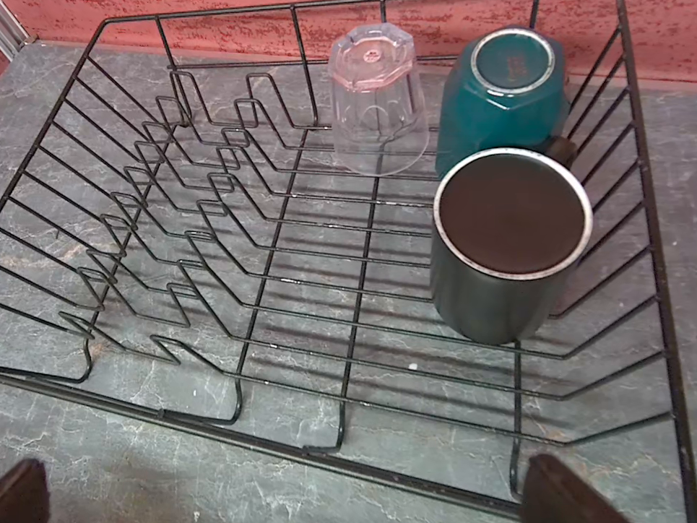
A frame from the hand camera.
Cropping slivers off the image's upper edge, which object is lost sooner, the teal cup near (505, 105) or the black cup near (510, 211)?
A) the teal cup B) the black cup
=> A
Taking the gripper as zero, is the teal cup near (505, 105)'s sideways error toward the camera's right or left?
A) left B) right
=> B
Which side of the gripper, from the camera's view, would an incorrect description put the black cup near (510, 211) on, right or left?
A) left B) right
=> A
